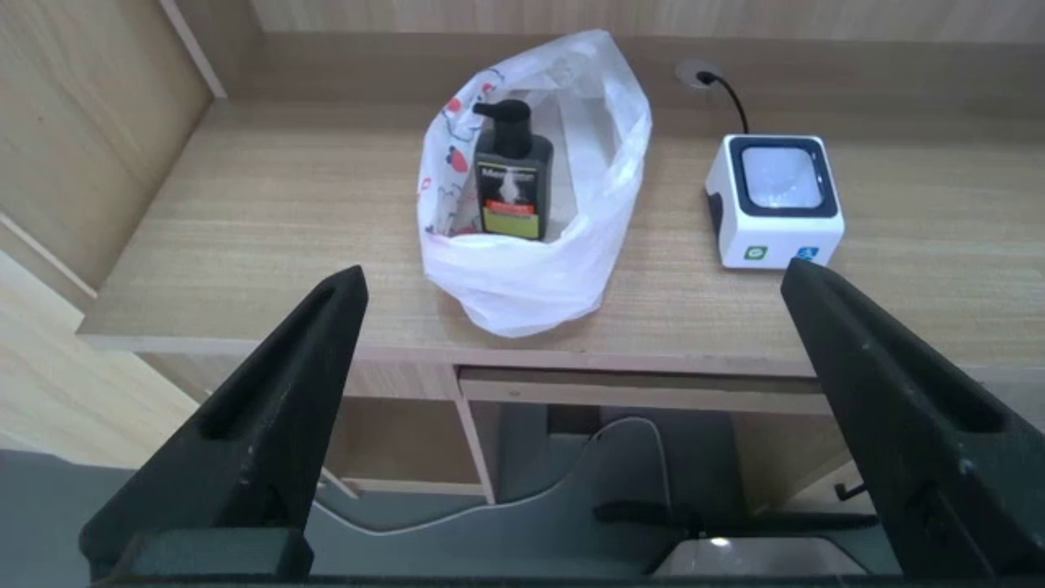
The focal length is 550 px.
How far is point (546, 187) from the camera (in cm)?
45.5
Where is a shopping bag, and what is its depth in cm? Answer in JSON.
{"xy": [539, 280], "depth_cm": 40.4}
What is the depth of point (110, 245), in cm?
52.8
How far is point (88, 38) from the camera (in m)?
0.487
